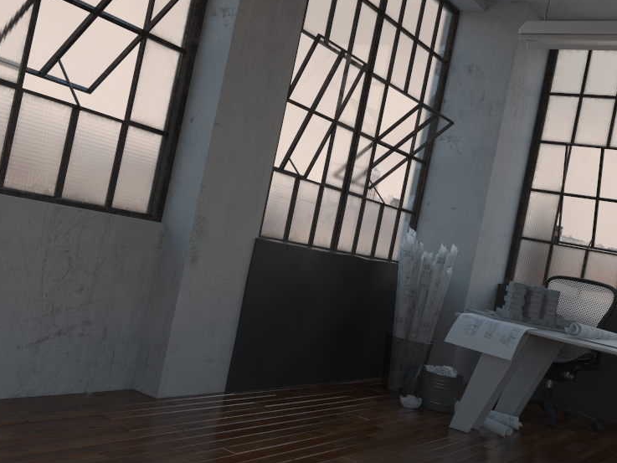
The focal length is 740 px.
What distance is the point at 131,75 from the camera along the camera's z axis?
17.7m

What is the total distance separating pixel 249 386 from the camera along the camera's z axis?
4431 mm

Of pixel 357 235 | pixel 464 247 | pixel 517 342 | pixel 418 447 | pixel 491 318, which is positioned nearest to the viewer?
pixel 418 447

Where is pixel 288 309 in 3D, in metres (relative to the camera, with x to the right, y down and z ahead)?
(-0.13, 0.49, 4.65)

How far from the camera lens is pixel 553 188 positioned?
22.1ft

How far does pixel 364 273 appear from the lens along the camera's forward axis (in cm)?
536

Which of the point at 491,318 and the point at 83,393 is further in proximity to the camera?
the point at 491,318

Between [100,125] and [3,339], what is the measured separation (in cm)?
109

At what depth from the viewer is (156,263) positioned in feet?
12.8

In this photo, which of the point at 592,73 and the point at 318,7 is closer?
the point at 318,7

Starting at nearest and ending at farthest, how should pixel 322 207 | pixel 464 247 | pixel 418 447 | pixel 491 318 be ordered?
pixel 418 447 → pixel 491 318 → pixel 322 207 → pixel 464 247

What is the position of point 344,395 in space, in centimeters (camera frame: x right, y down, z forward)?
(23, 107, 488)

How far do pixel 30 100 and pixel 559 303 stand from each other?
435 centimetres

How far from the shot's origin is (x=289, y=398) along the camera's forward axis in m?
4.44

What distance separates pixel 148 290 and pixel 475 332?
192 centimetres

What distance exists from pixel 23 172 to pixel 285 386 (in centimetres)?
225

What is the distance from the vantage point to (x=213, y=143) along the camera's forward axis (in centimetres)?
385

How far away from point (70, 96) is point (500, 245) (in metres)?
12.5

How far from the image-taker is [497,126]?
6.18m

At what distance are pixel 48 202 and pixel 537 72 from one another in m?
4.84

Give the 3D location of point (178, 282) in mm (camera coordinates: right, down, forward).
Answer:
(-671, 264, 3831)

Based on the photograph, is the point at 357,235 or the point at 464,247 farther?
the point at 464,247

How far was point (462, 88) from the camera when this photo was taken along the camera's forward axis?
640 cm
